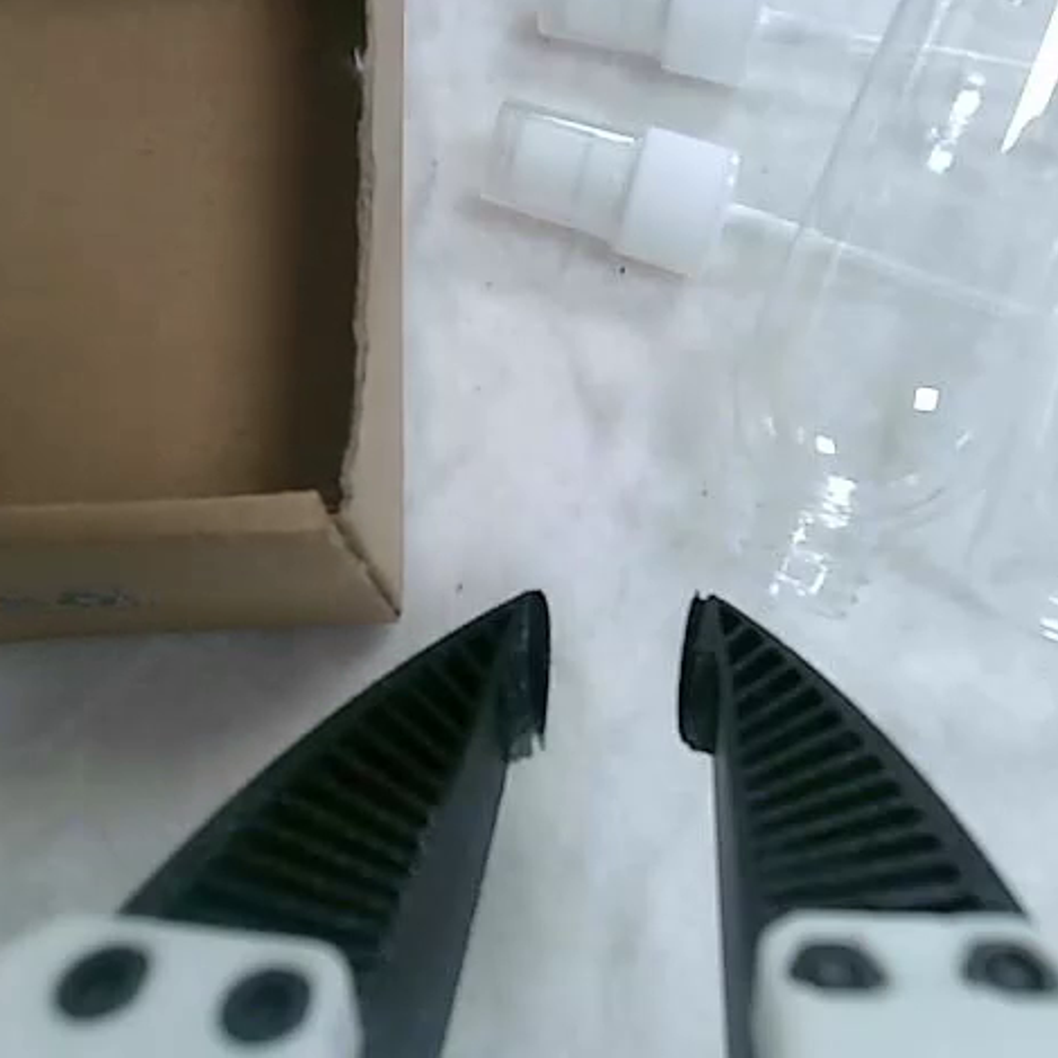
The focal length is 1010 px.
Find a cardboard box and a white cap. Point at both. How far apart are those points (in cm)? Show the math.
Cardboard box: at (134, 195), depth ≈ 18.7 cm
White cap: at (691, 21), depth ≈ 18.8 cm
Offset in the image plane ≈ 10.7 cm
Depth offset = 18.8 - 18.7 = 0.1 cm
Distance = √(offset in the image plane² + depth offset²) = √(10.7² + 0.1²) = 10.7 cm
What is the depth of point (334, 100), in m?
0.196
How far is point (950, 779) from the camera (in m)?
0.163
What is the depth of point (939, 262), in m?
0.194
